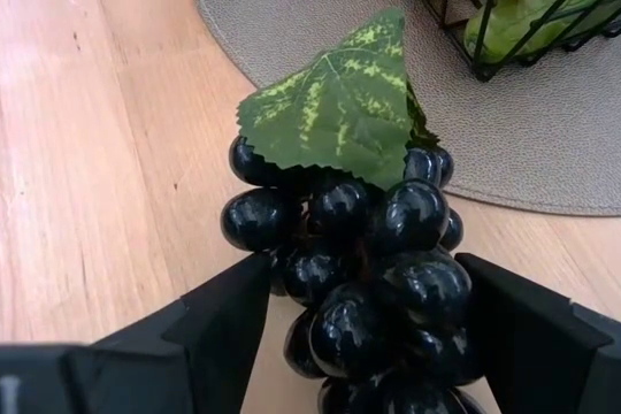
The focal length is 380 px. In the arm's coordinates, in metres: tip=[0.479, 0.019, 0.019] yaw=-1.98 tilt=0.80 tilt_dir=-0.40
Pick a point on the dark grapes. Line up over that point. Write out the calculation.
Dark grapes: at (373, 270)
Where the gripper would land: (366, 269)
Gap right in the picture ≈ 0.000 m
Gap up in the picture ≈ -0.007 m
Picture right, in the arm's axes = (cos(yaw), sin(yaw)) = (cos(-1.98), sin(-1.98)) = (-0.398, -0.917)
Picture up, in the arm's axes = (-sin(yaw), cos(yaw)) = (0.917, -0.398)
Move = gap right × picture right + gap up × picture up = 0.000 × (-0.398, -0.917) + (-0.007) × (0.917, -0.398) = (-0.006, 0.003) m
Target = tip + move = (0.479, 0.019) + (-0.006, 0.003) = (0.473, 0.022) m
Distance to move = √((-0.006)² + 0.003²) = 0.007 m
Lined up before moving (within 0.02 m)? 0.007 < 0.02, so yes
